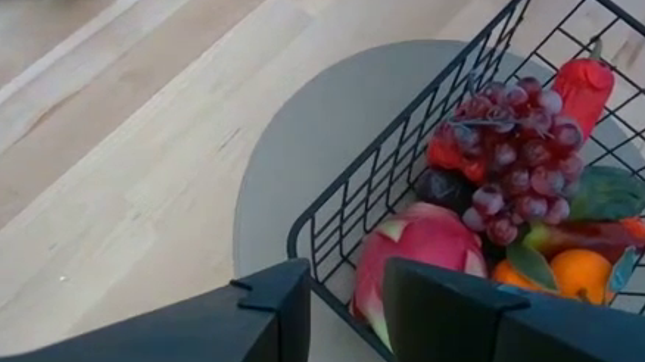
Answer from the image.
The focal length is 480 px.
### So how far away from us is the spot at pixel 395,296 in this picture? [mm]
94 millimetres

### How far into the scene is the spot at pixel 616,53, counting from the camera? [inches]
19.1 inches

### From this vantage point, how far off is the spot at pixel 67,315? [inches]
13.2 inches

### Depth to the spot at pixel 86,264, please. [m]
0.349 metres

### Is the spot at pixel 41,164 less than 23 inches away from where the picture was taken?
yes

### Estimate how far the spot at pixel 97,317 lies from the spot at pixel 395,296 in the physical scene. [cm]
31.3 centimetres

